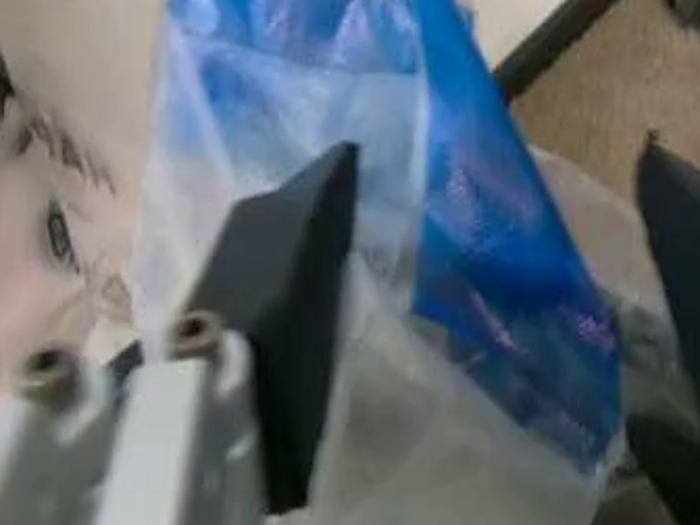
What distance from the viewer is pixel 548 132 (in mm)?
640

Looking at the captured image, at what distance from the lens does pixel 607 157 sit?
0.619 m

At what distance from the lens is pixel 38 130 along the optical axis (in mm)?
309

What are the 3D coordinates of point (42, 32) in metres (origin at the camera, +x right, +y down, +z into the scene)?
(-0.112, -0.065, 0.263)

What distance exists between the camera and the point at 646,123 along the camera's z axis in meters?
0.626

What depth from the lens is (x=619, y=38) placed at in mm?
670

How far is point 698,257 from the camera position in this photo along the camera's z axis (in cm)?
10.8

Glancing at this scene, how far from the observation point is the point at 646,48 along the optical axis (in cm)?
66.0

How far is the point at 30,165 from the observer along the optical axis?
1.083 ft
